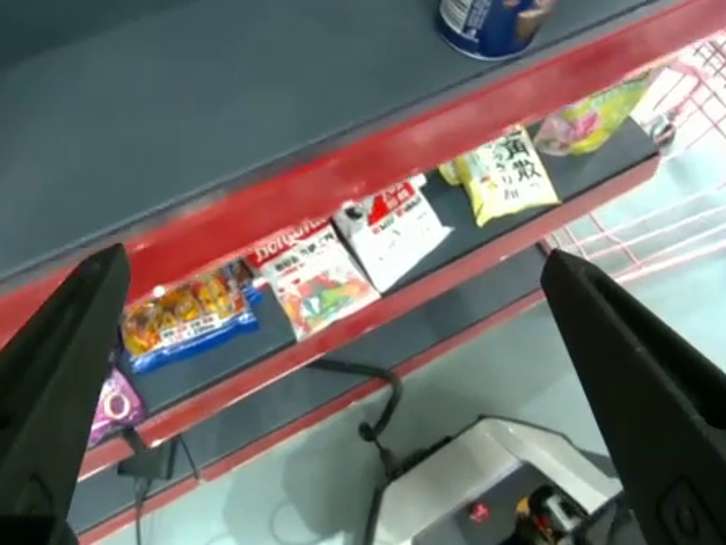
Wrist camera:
Say how much deeper pixel column 292, row 84 sits than pixel column 162, row 227. Measure in cm. Number only.
5
Need depth of pixel column 389, row 524 from the camera. Measure in cm. Number only.
90
what is distance of pixel column 265, row 408 to the camera
Measure in cm. Number only.
105
Camera distance of pixel column 110, row 61 (cm)? Number only.
32
Of the two, pixel column 142, row 126 and pixel column 204, row 292, which is closest to the camera?
pixel column 142, row 126
